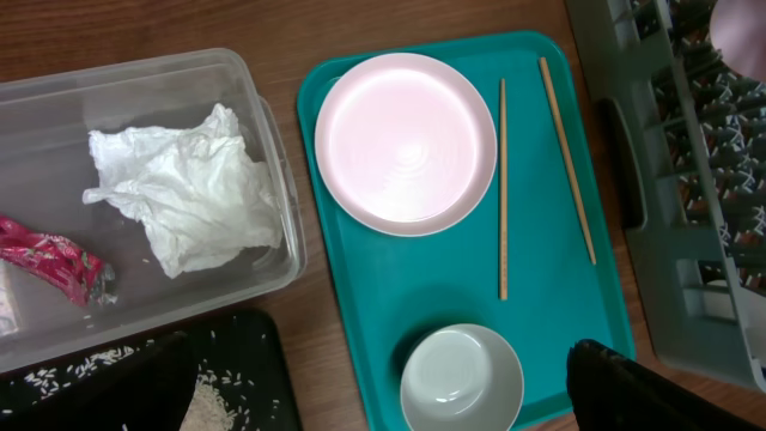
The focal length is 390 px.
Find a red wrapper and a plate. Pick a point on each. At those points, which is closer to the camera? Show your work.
Red wrapper: pixel (49, 259), depth ~ 32.2 cm
Plate: pixel (405, 141), depth ~ 40.8 cm
Depths: 32.2 < 40.8
Answer: red wrapper
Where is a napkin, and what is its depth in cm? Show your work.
Location: (186, 190)
Edge pixels: (162, 127), (197, 270)
Apparent size = sqrt((197 - 162)**2 + (270 - 127)**2) = 147 px
Physical size ~ 13.4 cm
Distance from the camera = focal length * physical size / apparent size = 390 * 13.4 / 147 = 35.6 cm
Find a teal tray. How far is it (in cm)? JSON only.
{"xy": [563, 298], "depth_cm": 43.1}
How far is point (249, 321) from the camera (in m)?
0.373
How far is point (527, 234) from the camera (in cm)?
42.9
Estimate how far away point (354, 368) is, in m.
0.382
